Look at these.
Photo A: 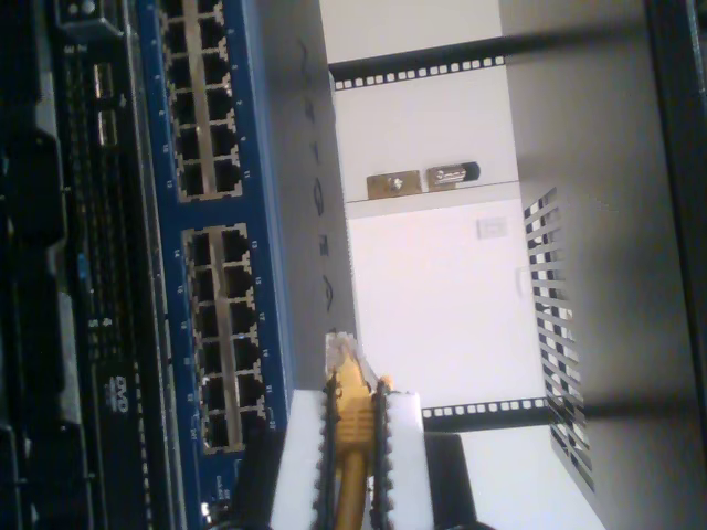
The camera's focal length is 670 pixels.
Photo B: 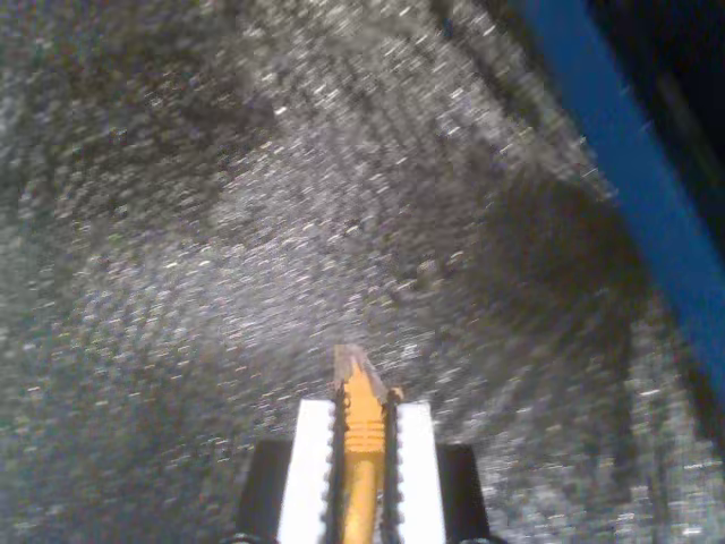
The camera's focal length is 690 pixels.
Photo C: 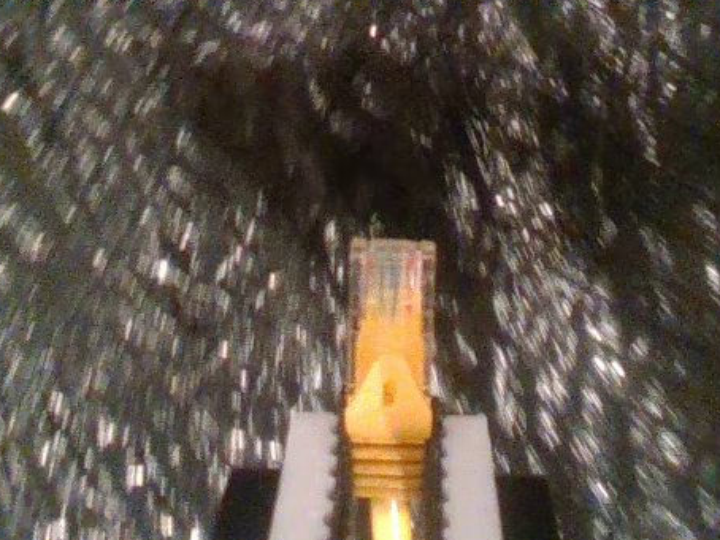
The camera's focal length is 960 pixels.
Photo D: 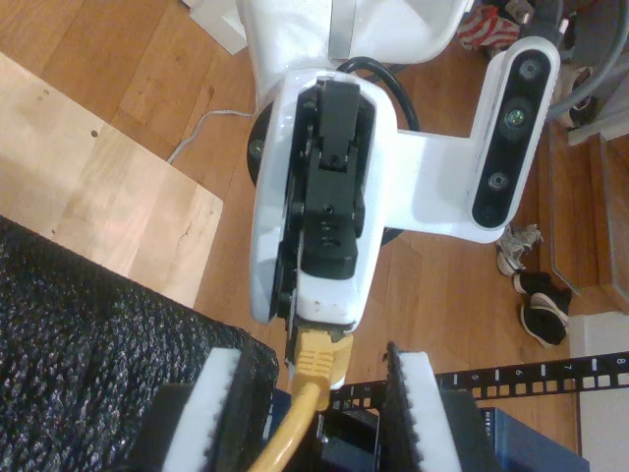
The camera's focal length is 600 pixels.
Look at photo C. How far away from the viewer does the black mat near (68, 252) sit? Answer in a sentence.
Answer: The camera's distance to the black mat near (68, 252) comes out to 172 mm.
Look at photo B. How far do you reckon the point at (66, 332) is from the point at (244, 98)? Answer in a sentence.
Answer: Between the point at (66, 332) and the point at (244, 98), the distance is 183 mm.
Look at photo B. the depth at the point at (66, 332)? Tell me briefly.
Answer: The camera depth at the point at (66, 332) is 408 mm.
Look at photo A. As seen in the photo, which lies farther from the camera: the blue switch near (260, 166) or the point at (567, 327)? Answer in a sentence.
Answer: As for the blue switch near (260, 166) and the point at (567, 327), the farther away is the point at (567, 327).
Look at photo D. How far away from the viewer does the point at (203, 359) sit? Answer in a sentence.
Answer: The point at (203, 359) has a depth from the camera of 564 mm.
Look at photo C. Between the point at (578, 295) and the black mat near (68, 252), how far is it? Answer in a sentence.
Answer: The vector from the black mat near (68, 252) to the point at (578, 295) has a length of 95 mm.
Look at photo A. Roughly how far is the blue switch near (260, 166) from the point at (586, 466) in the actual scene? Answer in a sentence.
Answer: A string stretched from the blue switch near (260, 166) to the point at (586, 466) would measure 358 mm.
